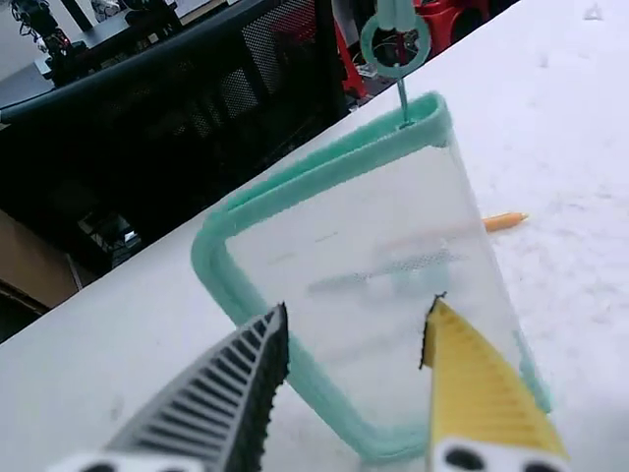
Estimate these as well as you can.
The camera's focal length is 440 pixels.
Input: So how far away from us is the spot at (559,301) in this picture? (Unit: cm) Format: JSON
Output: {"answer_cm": 36.2}
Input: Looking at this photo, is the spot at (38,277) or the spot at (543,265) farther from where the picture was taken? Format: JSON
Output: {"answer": "spot at (38,277)"}
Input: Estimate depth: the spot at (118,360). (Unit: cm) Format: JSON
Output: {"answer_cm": 49.0}
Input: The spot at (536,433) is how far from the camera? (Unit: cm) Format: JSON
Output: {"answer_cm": 8.5}
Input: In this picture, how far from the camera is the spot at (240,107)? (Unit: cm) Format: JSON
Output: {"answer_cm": 69.4}
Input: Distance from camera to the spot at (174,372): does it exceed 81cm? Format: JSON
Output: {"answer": false}
